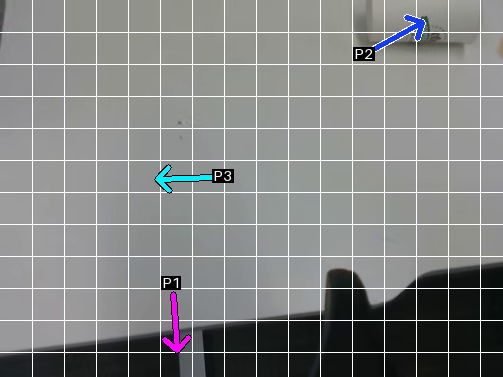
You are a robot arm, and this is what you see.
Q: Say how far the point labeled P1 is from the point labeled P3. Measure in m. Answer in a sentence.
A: The estimated distance from the point labeled P3 to the point labeled P1 is 0.796 meters.
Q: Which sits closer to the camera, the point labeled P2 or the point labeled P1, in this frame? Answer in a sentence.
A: Comparing the point labeled P2 and the point labeled P1, the smaller distance from the camera belongs to the point labeled P2.
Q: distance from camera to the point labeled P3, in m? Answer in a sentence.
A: Measured from the camera, the point labeled P3 is 0.543 meters away.
